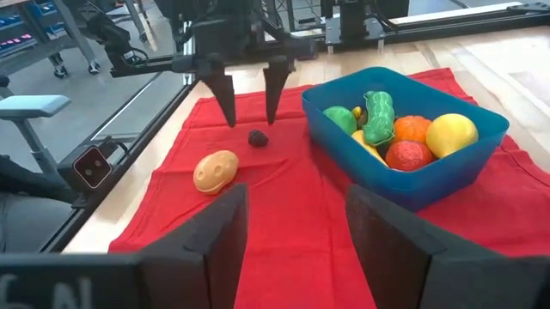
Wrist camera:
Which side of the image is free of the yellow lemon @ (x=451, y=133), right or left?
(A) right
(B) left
(B) left
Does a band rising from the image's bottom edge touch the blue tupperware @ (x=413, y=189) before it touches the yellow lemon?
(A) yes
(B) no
(A) yes
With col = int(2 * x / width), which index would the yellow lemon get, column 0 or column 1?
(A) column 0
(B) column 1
(B) column 1
